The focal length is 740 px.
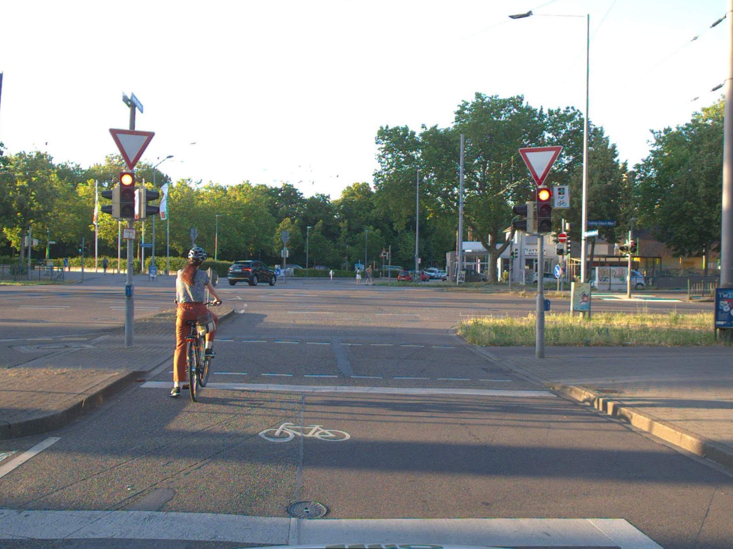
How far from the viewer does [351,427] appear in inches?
297

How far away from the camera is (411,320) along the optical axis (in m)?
23.0

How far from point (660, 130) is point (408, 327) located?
6205cm

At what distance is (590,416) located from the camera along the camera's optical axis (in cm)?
842

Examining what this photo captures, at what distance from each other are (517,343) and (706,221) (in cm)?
5063

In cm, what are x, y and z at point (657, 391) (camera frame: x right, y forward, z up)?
(374, 963, -144)

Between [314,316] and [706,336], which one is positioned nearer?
[706,336]

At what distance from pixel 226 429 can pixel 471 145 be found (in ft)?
193

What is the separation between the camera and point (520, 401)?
943 cm

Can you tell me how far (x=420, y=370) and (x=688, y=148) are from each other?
214 ft

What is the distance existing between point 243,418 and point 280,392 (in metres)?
1.70

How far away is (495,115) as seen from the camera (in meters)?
66.4

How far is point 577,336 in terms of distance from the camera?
1716 centimetres

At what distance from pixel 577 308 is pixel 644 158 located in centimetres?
5214

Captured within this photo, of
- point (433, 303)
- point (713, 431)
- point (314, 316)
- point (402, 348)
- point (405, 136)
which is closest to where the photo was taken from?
point (713, 431)

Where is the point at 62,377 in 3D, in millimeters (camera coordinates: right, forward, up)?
(-3896, 9366, -1253)

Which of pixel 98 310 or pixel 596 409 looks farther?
pixel 98 310

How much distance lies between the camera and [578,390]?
10042mm

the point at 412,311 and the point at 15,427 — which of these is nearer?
the point at 15,427

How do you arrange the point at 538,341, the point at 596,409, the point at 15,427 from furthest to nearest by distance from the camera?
the point at 538,341
the point at 596,409
the point at 15,427

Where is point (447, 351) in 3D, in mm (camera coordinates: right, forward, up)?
(1658, 15268, -1515)

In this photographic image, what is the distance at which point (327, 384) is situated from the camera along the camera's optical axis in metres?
10.4

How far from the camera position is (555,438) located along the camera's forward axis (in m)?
7.20
